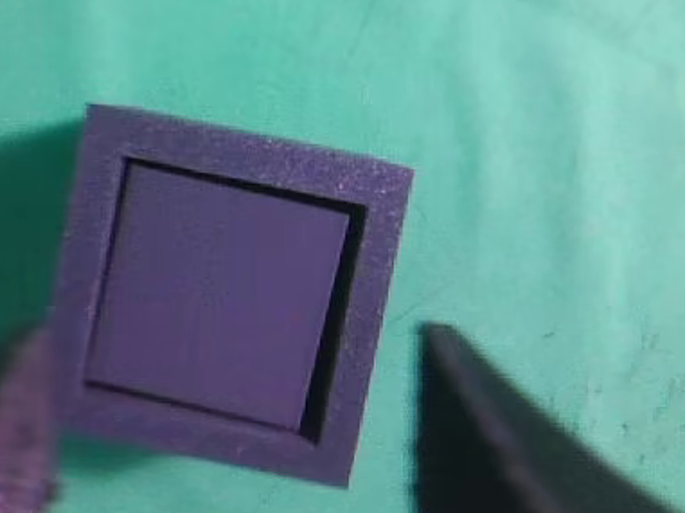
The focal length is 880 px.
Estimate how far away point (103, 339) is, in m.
0.23
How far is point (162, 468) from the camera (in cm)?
31.0
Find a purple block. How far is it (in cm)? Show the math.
Location: (225, 256)
Opposite edges: (185, 452), (251, 135)
Apparent span = sqrt((251 - 185)^2 + (452 - 135)^2) = 324 px
Real span: about 8.3 cm
Depth = focal length * real span / apparent span = 880 * 8.3 / 324 = 22.5 cm
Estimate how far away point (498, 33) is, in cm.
30.0
